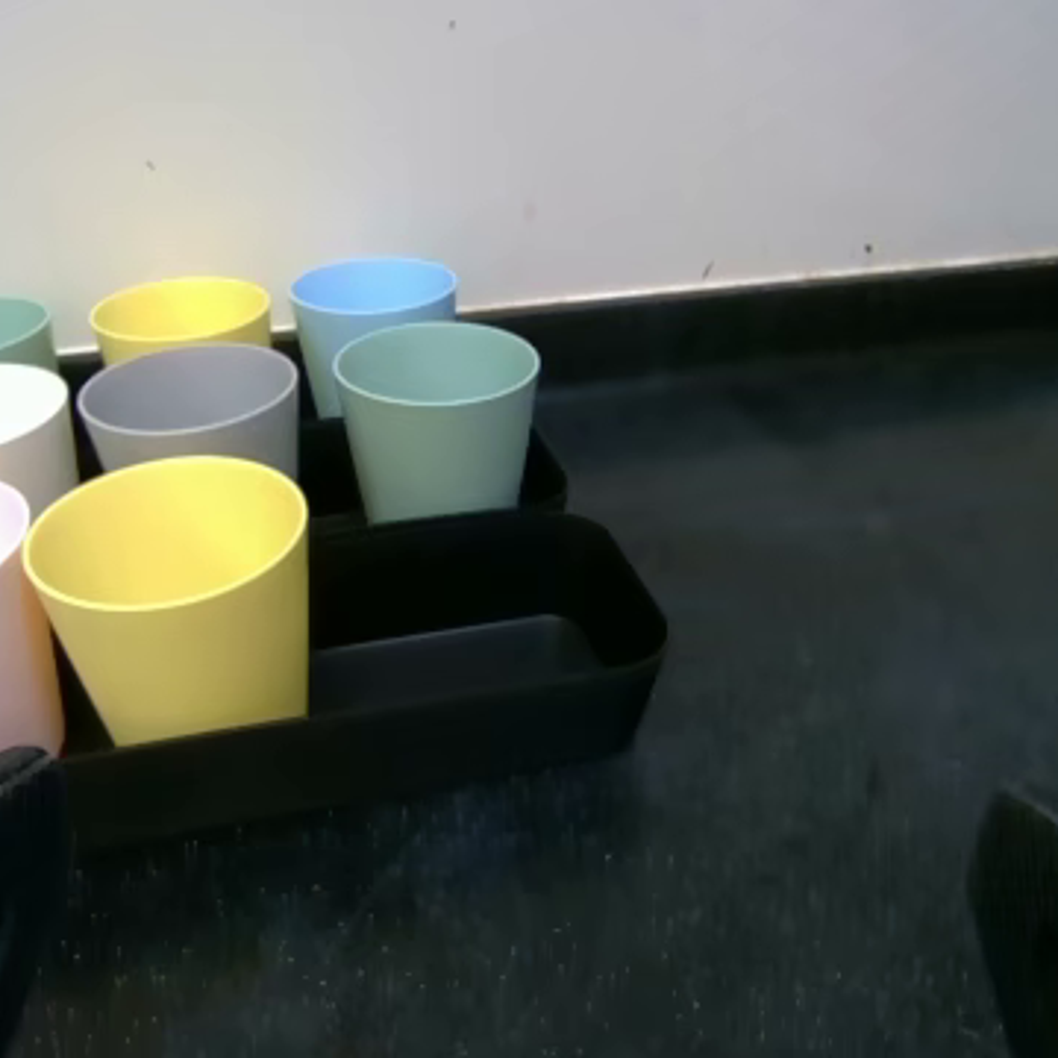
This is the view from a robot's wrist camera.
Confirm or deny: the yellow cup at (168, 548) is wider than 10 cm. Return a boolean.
false

